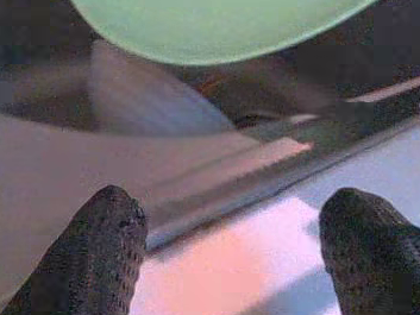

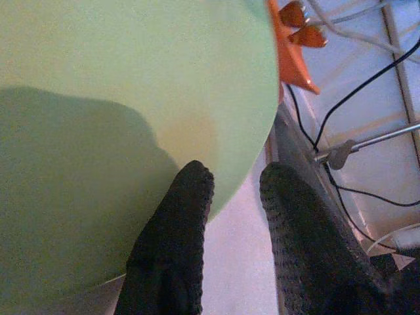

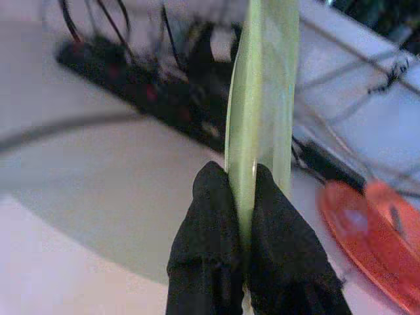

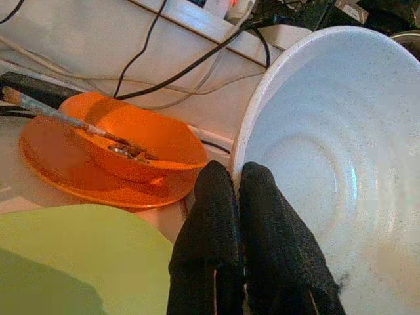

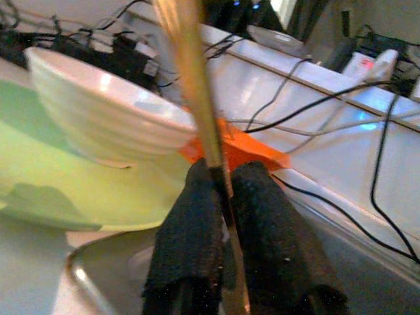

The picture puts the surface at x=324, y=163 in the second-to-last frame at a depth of 157 mm.
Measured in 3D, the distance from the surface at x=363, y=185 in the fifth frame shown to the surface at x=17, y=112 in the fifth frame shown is 528 mm.
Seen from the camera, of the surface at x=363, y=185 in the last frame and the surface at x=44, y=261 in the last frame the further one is the surface at x=363, y=185 in the last frame.
